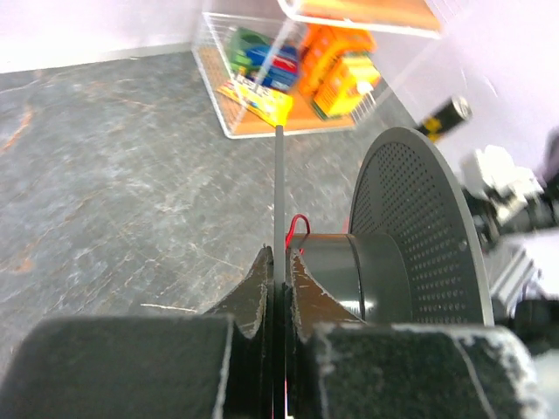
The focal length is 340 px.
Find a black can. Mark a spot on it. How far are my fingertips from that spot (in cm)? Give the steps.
Where the fingertips would meet: at (279, 255), depth ≈ 14.9 cm
Black can: at (455, 113), depth ≈ 68.2 cm
Ahead = object depth - fingertip depth = 68.2 - 14.9 = 53.3 cm
Right of the fingertips ≈ 34.4 cm
Down from the fingertips ≈ -21.5 cm
Straight-line distance = √(ahead² + right² + down²) = √(53.3² + 34.4² + (-21.5)²) = 67.0 cm
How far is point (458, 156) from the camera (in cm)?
86.0
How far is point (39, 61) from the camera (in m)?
0.490
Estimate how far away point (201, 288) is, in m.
0.461
